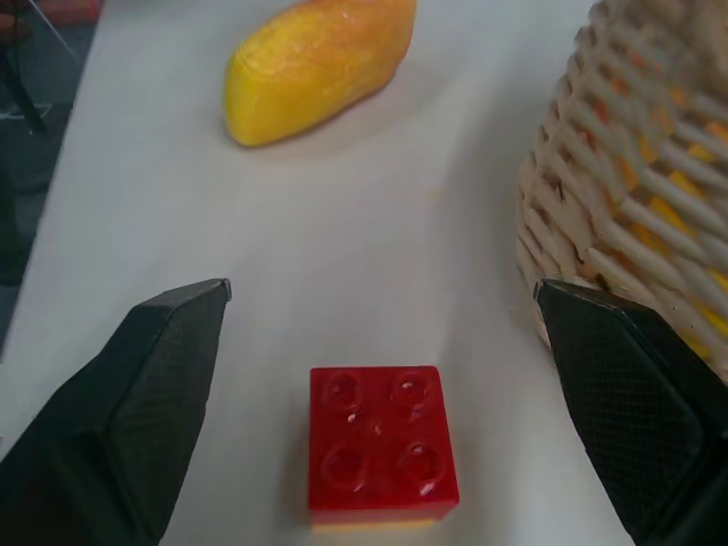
From the image, the width of the brick is estimated at 32 millimetres.
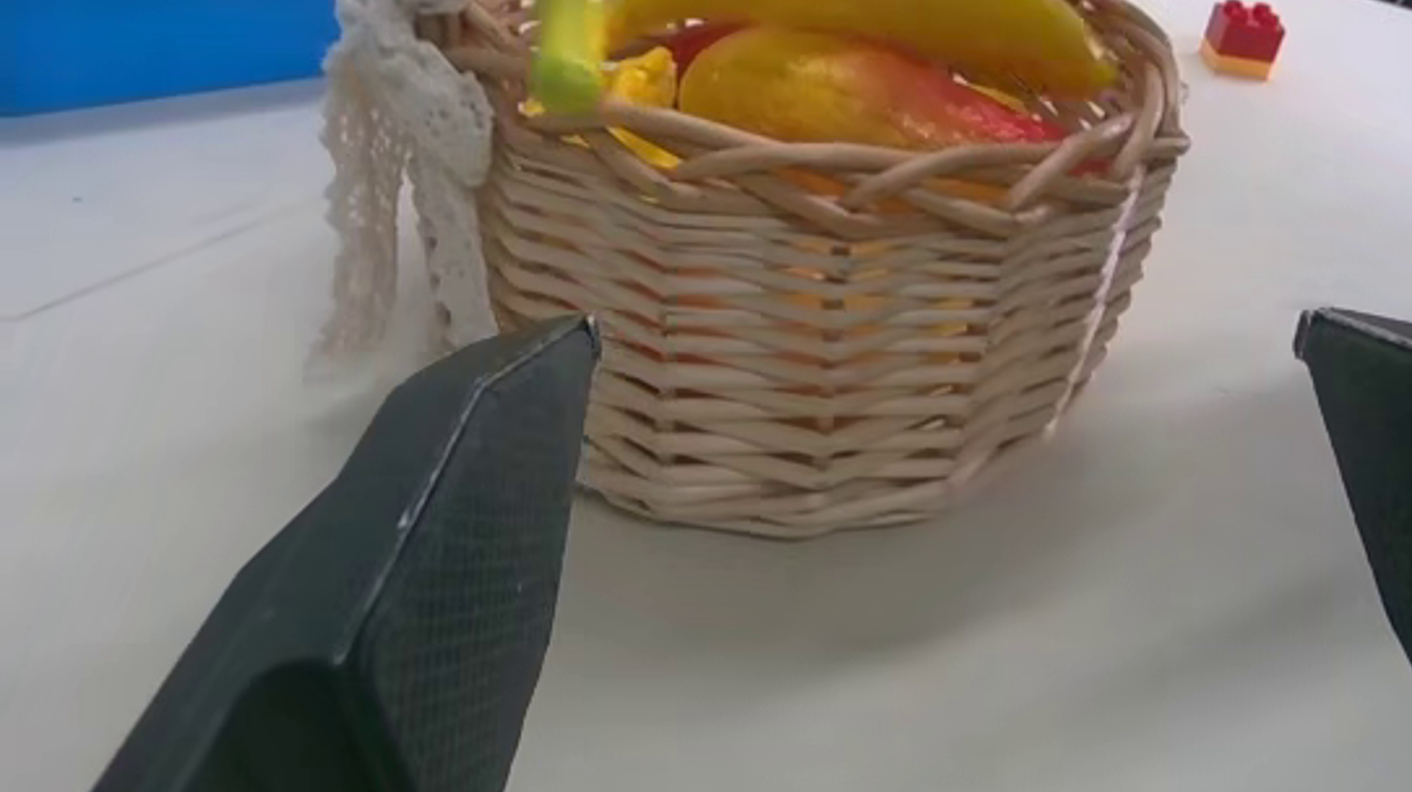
From the image, the width of the small red toy brick is estimated at 41 millimetres.
